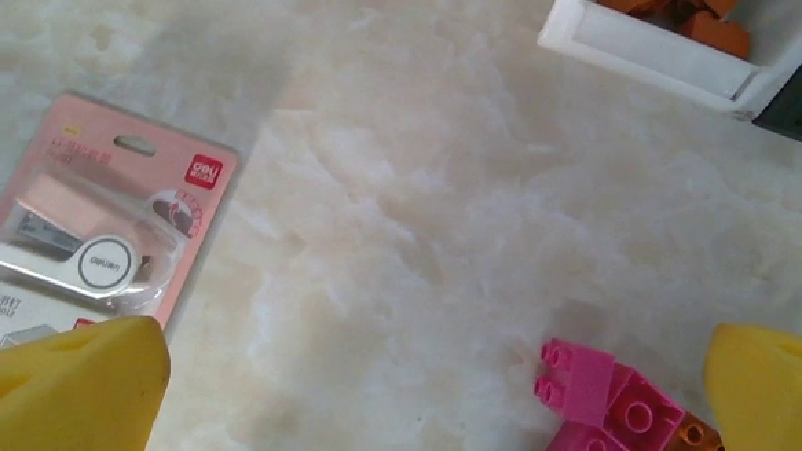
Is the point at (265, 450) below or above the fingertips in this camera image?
below
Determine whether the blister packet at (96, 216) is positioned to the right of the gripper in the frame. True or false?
false
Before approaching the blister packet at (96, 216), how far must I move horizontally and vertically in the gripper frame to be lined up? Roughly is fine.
left 15 centimetres / down 6 centimetres
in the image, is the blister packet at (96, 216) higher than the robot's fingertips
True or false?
true
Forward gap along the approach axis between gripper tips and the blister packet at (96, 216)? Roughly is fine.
13 centimetres
